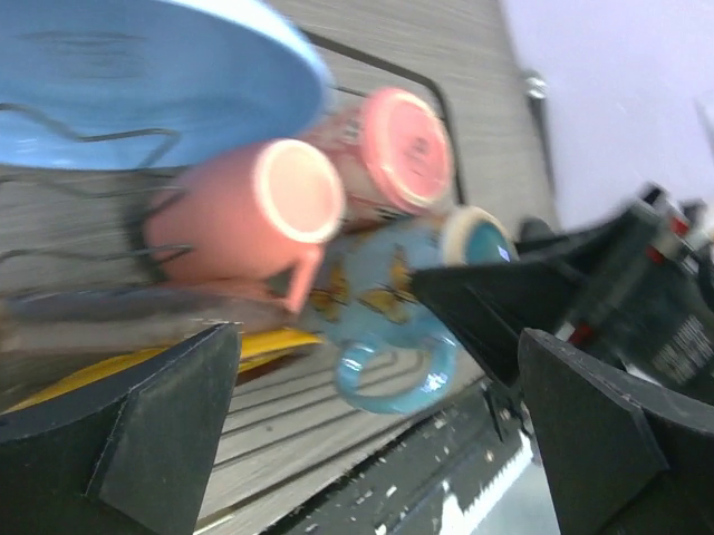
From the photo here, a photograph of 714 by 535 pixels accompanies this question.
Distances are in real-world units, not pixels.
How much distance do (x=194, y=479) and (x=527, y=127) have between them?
0.781 metres

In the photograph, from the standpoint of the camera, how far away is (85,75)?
233 millimetres

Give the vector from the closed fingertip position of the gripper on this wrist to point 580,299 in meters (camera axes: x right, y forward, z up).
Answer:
(0.088, 0.047, 0.005)

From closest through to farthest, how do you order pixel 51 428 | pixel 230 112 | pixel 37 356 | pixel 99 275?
pixel 51 428, pixel 37 356, pixel 230 112, pixel 99 275

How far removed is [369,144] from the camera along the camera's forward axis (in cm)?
29.1

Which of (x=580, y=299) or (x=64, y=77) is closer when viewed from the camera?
(x=580, y=299)

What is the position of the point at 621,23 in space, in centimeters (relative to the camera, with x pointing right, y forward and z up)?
(41.8, 73.0, 38.4)

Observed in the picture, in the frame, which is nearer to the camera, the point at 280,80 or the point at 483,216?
the point at 280,80

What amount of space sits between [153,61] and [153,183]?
0.383 ft

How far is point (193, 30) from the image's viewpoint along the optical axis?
0.702 ft

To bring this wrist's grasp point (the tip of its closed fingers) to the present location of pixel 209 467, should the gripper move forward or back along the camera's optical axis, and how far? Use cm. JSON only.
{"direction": "back", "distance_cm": 2.2}

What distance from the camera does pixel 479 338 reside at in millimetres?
235

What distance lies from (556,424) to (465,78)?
24.89 inches

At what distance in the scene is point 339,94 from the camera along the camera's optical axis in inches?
18.84

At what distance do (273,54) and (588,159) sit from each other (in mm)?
740

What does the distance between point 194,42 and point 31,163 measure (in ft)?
0.422

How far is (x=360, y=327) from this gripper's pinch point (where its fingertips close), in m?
0.154

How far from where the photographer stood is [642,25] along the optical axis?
71.2cm

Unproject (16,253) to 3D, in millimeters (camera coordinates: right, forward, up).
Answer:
(-187, 275, 8)

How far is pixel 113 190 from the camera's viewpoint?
31.6 cm

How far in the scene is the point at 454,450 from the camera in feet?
1.653

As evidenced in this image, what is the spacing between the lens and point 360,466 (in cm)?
41.8

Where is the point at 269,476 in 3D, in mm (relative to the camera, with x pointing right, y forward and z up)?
(-64, 356, -154)

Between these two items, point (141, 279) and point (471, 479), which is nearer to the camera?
point (141, 279)

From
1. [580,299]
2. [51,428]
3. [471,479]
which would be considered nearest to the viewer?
[51,428]

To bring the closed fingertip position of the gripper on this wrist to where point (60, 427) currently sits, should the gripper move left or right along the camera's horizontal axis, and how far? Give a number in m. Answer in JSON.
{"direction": "left", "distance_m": 0.047}

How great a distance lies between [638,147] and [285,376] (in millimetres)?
692
